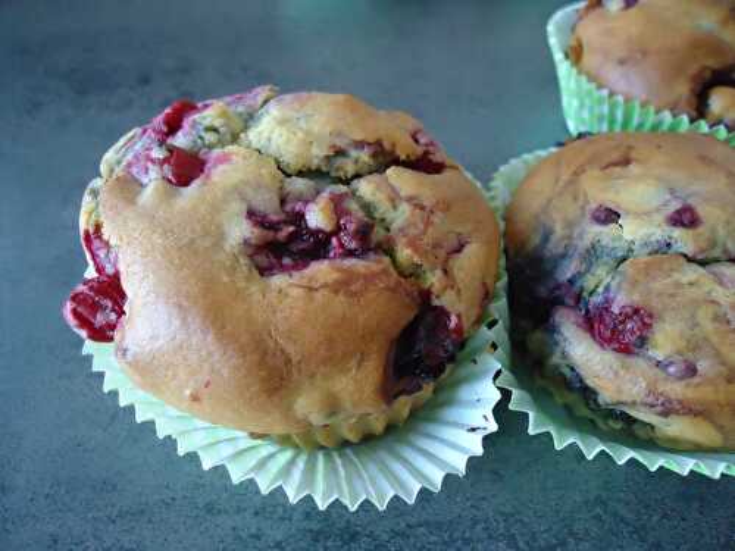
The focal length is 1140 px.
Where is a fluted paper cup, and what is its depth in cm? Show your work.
Location: (350, 463)
Edge pixels: (138, 422), (494, 422)
Apparent size = 494 - 138 = 356 px
Real size ≈ 6.9 cm
Depth = focal length * real size / apparent size = 1140 * 6.9 / 356 = 22.1 cm
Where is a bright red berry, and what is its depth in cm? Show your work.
Location: (96, 307)
Edge pixels: (84, 337), (109, 276)
Apparent size = sqrt((109 - 84)^2 + (337 - 276)^2) = 66 px
Real size ≈ 1.2 cm
Depth = focal length * real size / apparent size = 1140 * 1.2 / 66 = 20.7 cm
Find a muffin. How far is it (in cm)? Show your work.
Location: (284, 263)
Edge pixels: (84, 246), (493, 281)
Apparent size = sqrt((493 - 84)^2 + (281 - 246)^2) = 410 px
Real size ≈ 7.6 cm
Depth = focal length * real size / apparent size = 1140 * 7.6 / 410 = 21.1 cm
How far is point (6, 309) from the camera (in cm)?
26.4
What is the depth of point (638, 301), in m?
0.22
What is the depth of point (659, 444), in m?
0.23
